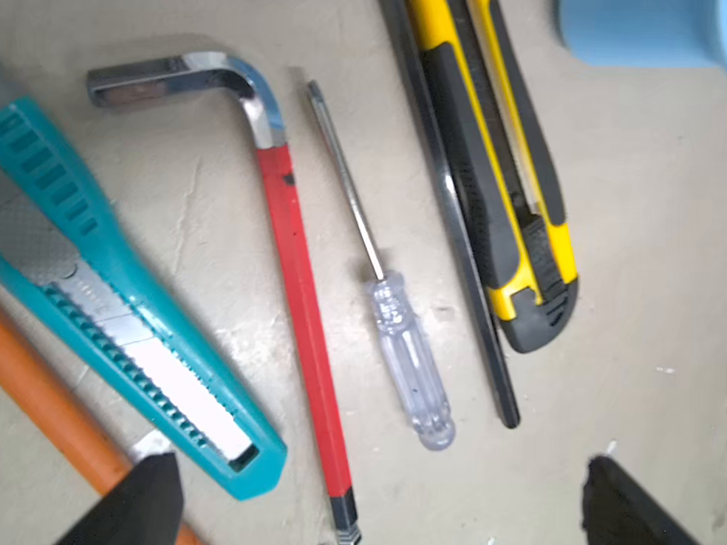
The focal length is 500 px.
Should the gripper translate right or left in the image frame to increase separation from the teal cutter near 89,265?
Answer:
Right
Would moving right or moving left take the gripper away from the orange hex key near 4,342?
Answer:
Right
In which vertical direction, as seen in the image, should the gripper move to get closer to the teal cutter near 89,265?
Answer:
Up
